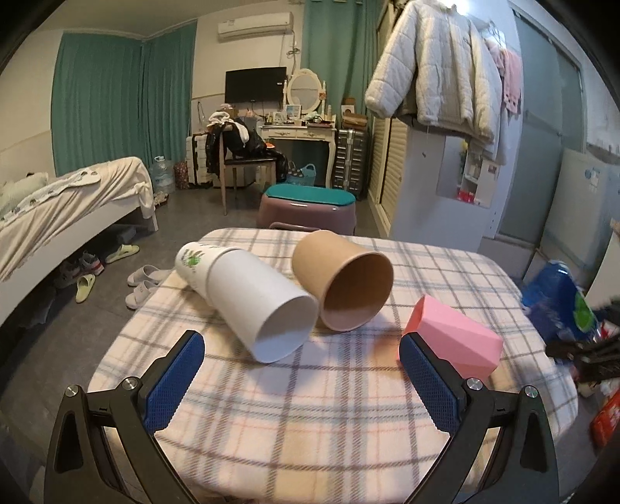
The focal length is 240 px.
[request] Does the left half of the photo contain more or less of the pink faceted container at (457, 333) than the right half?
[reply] Less
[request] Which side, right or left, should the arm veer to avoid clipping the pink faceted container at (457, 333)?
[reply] Left
